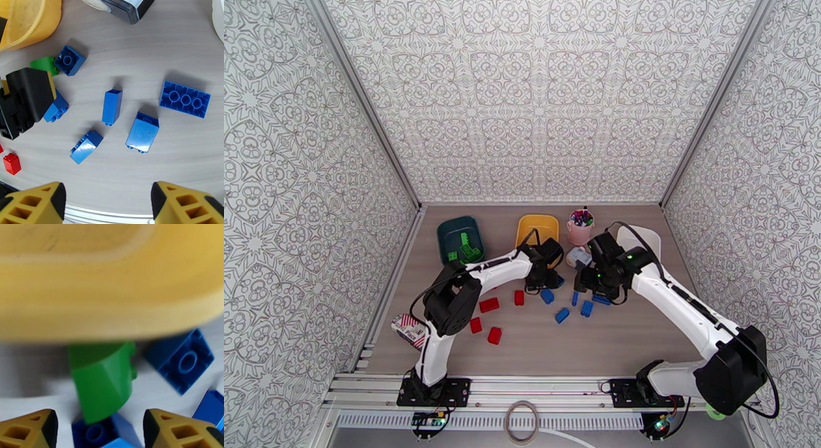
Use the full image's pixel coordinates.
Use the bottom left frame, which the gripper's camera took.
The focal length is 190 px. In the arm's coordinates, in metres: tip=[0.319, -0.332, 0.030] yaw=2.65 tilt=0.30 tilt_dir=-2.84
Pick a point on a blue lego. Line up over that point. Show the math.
Blue lego: at (107, 440)
Where the gripper would land: (90, 399)
Offset right in the picture: about 0.003 m
Offset up in the picture: about -0.013 m
Picture right, in the arm's axes = (cos(yaw), sin(yaw)) = (cos(2.65), sin(2.65)) = (-0.882, 0.472)
Picture up, in the arm's axes = (-sin(yaw), cos(yaw)) = (-0.472, -0.882)
Move = offset right * picture right + offset up * picture up = 0.003 * (-0.882, 0.472) + (-0.013) * (-0.472, -0.882) = (0.003, 0.013) m
Target = tip + move = (0.319, -0.332) + (0.003, 0.013) = (0.322, -0.319) m
Length of the move = sqrt(0.003^2 + 0.013^2) = 0.013 m
Lined up before the move (within 0.02 m)? 0.013 < 0.02, so yes
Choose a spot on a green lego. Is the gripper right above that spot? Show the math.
Green lego: at (102, 379)
Where the gripper would land: (90, 399)
Offset right in the picture: about -0.002 m
Offset up in the picture: about 0.033 m
Picture right, in the arm's axes = (cos(yaw), sin(yaw)) = (cos(2.65), sin(2.65)) = (-0.882, 0.472)
Picture up, in the arm's axes = (-sin(yaw), cos(yaw)) = (-0.472, -0.882)
Move = offset right * picture right + offset up * picture up = -0.002 * (-0.882, 0.472) + 0.033 * (-0.472, -0.882) = (-0.014, -0.030) m
Target = tip + move = (0.319, -0.332) + (-0.014, -0.030) = (0.305, -0.362) m
Length of the move = sqrt((-0.014)^2 + (-0.030)^2) = 0.033 m
Lined up (within 0.02 m)? 0.033 >= 0.02, so no
